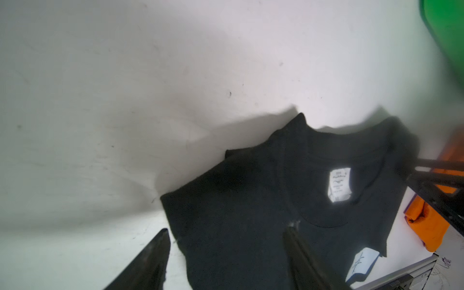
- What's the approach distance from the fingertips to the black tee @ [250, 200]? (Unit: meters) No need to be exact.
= 0.03
